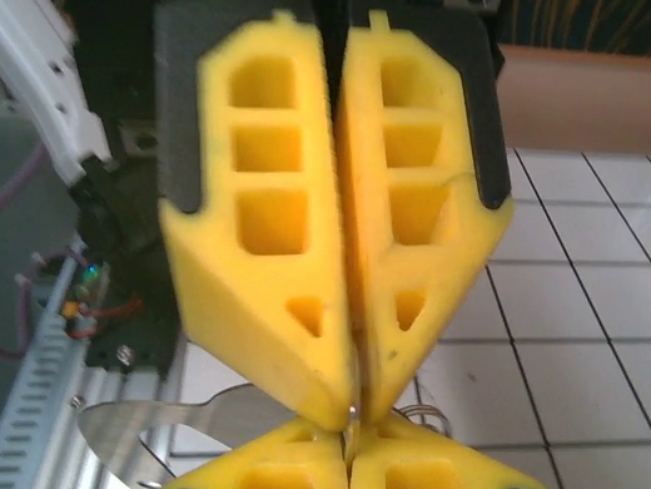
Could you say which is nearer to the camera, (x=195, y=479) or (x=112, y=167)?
(x=195, y=479)

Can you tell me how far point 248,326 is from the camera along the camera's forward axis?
7.1cm

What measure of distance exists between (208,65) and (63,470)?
1.236 feet

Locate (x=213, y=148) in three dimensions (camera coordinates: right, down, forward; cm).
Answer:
(-1.6, -1.4, 7.4)

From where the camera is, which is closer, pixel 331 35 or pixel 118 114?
pixel 331 35

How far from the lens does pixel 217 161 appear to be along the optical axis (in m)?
0.073

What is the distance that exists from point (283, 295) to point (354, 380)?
0.051 feet

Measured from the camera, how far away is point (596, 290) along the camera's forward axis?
515 millimetres

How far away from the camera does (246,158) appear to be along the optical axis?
0.259ft

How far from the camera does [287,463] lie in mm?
70

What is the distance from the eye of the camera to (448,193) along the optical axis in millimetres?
79

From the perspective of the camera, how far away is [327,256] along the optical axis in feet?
0.234

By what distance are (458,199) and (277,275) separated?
3.1 centimetres

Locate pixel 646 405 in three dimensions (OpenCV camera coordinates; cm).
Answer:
(28.5, 14.3, 42.5)

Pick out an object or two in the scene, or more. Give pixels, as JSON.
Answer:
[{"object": "silvery blade", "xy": [143, 431]}]

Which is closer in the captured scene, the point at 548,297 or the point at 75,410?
the point at 75,410

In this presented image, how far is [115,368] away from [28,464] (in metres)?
0.088

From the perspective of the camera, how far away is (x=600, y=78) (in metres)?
0.688
